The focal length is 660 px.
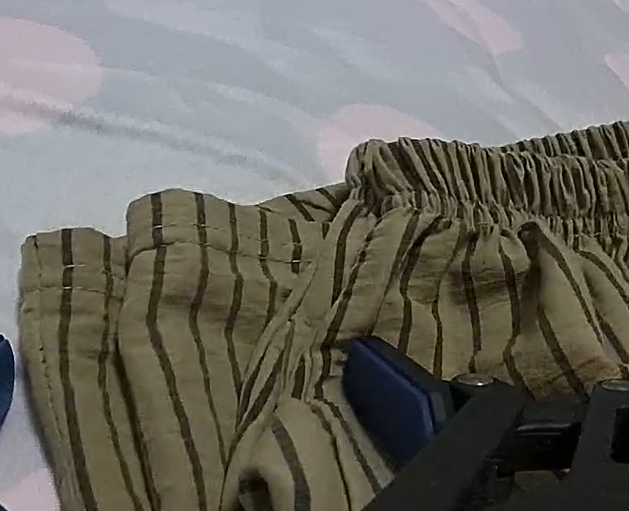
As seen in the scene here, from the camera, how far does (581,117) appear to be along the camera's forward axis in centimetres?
32.5

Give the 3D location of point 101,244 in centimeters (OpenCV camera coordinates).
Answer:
(-5.1, -0.2, 15.0)

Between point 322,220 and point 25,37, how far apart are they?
0.142 m

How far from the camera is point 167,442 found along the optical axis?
0.124 meters

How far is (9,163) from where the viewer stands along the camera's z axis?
178 millimetres

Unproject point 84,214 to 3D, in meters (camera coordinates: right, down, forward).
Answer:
(-0.065, -0.011, 0.175)

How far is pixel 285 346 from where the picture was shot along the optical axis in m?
0.147

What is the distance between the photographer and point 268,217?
166 mm

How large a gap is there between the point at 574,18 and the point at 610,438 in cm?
45.1

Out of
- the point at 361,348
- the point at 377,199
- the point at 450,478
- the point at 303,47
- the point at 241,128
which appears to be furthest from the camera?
the point at 303,47

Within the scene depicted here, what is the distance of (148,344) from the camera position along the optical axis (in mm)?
135

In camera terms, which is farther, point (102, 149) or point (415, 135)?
point (415, 135)

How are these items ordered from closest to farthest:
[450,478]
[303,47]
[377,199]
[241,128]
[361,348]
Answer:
1. [450,478]
2. [361,348]
3. [377,199]
4. [241,128]
5. [303,47]

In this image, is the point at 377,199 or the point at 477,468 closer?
the point at 477,468

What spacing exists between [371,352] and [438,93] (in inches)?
7.36

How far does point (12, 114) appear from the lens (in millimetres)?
191

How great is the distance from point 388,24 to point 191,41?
121 millimetres

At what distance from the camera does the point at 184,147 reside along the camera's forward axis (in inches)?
8.17

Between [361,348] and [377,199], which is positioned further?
[377,199]

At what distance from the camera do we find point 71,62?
8.64 inches

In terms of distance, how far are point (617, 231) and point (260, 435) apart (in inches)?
5.75

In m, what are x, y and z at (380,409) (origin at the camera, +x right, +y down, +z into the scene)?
(0.013, 0.030, 0.125)
